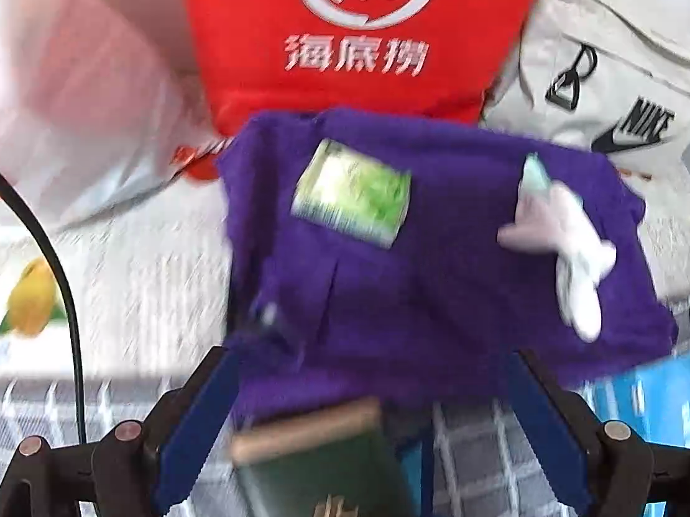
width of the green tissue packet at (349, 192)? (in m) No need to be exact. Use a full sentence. The width of the green tissue packet at (349, 192) is 0.08 meters.
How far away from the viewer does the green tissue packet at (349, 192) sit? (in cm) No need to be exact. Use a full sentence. The z-distance from the camera to the green tissue packet at (349, 192) is 25 centimeters.
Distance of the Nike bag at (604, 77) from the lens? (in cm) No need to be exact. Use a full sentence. The distance from the camera to the Nike bag at (604, 77) is 27 centimeters.
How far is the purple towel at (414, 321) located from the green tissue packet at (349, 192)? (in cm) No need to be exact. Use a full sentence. From the purple towel at (414, 321) to the green tissue packet at (349, 192) it is 10 centimeters.
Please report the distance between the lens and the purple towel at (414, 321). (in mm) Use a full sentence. Measured from the camera, the purple towel at (414, 321) is 244 millimeters away.
